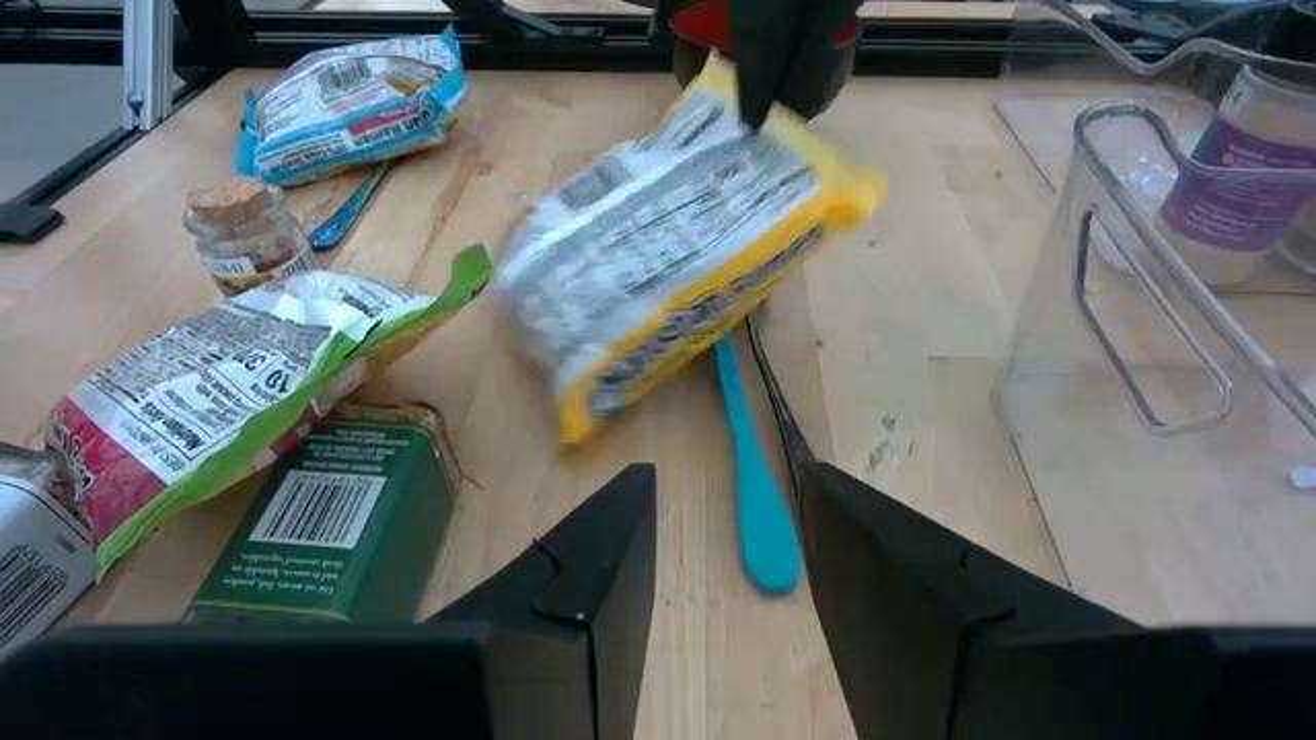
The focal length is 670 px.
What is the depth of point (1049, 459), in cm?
24.4
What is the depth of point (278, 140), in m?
0.369
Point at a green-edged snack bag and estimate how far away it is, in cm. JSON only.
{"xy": [202, 403], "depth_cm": 17.5}
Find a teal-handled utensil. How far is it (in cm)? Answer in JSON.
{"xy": [770, 541], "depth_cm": 21.5}
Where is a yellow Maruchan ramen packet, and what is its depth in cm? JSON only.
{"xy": [654, 247], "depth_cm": 24.4}
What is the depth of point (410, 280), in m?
0.324
